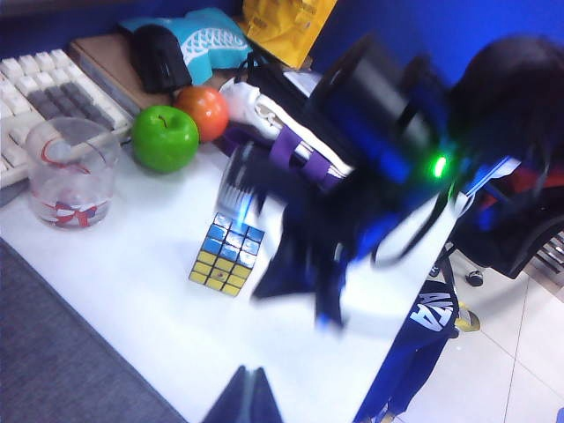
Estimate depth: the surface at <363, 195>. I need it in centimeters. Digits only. 28.0
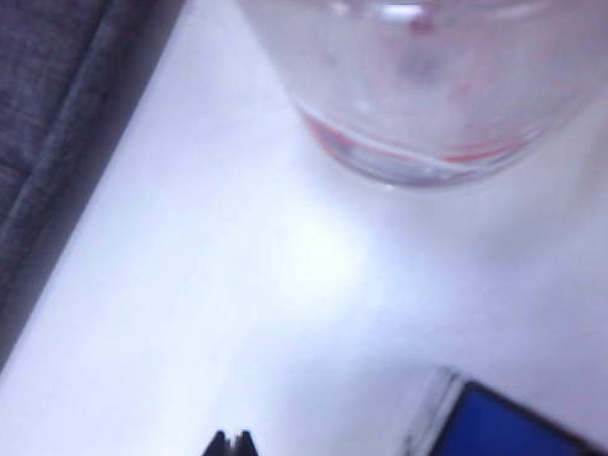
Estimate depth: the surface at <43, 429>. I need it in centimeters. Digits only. 15.5
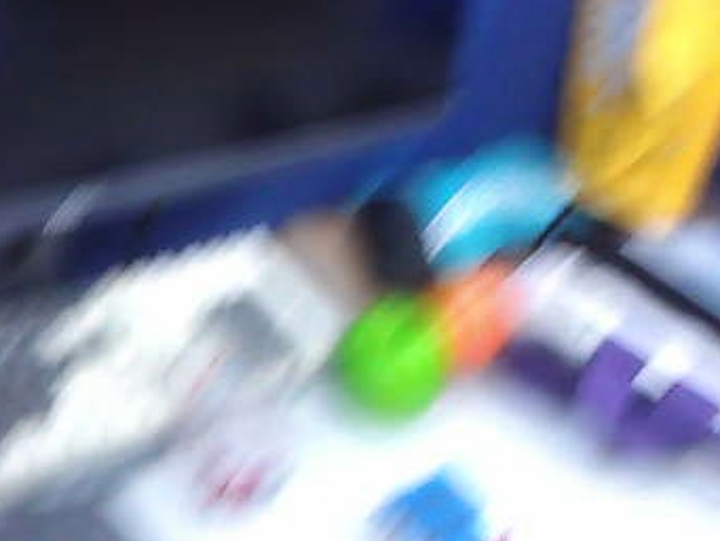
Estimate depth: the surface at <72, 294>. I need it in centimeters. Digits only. 68.4
